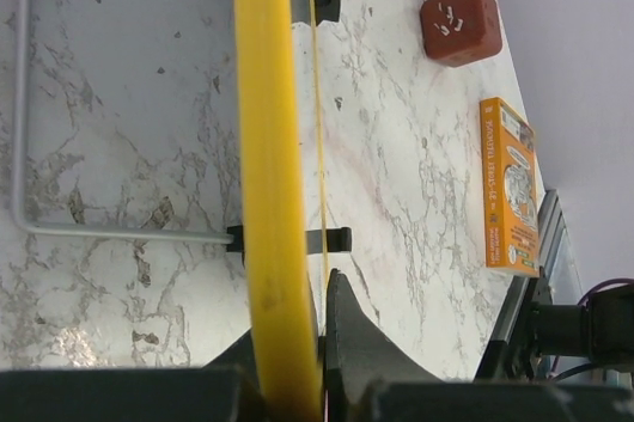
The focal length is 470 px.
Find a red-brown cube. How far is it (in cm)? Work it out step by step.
Position in the image: (461, 18)
Endpoints: (423, 36), (498, 14)
Size in the image = √((498 - 423)² + (36 - 14)²) = 78 px
Real size ≈ 7.2 cm
Distance = focal length · real size / size in the image = 470 · 7.2 / 78 = 43.4 cm
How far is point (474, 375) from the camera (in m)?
0.464
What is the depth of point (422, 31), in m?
0.446
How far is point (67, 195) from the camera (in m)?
0.180
